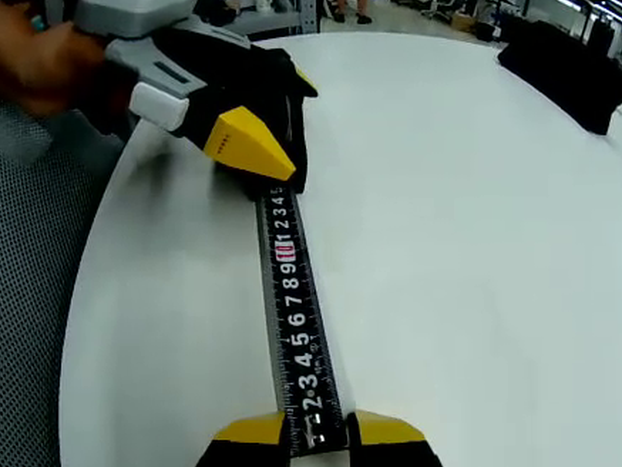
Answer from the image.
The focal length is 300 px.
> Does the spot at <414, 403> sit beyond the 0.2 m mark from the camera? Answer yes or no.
No
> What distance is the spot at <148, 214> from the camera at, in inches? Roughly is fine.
8 in
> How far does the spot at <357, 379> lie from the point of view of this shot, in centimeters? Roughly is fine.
13 cm
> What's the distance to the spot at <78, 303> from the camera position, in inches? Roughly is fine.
6 in
